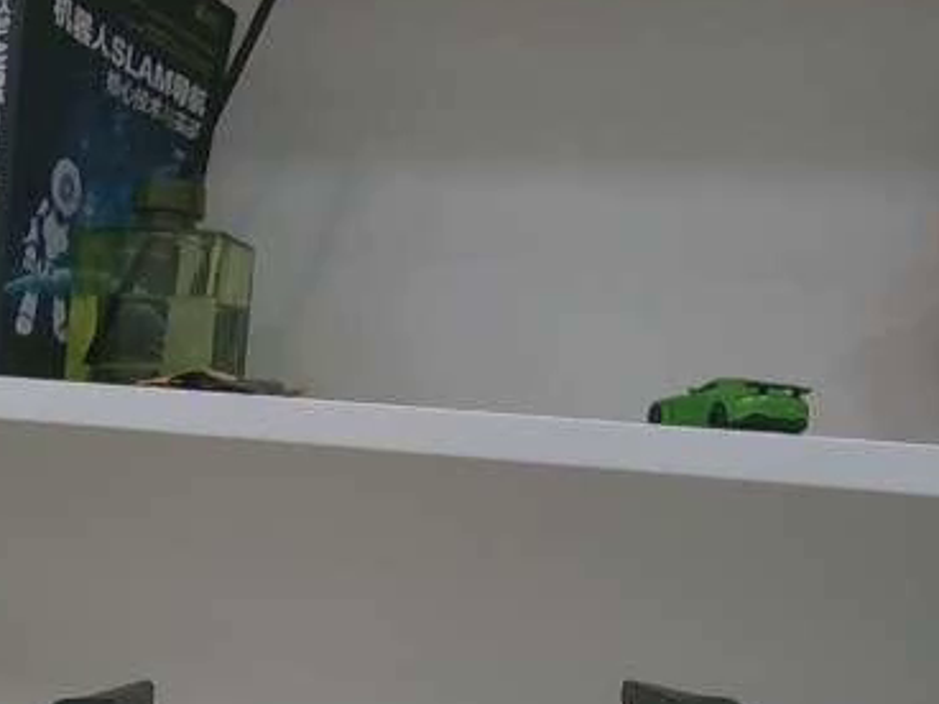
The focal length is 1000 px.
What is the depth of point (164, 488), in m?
0.657
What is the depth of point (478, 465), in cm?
61.5
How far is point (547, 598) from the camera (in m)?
0.604
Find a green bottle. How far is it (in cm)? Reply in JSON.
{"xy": [162, 284], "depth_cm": 52.6}
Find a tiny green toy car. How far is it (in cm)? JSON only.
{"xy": [723, 404], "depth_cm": 40.8}
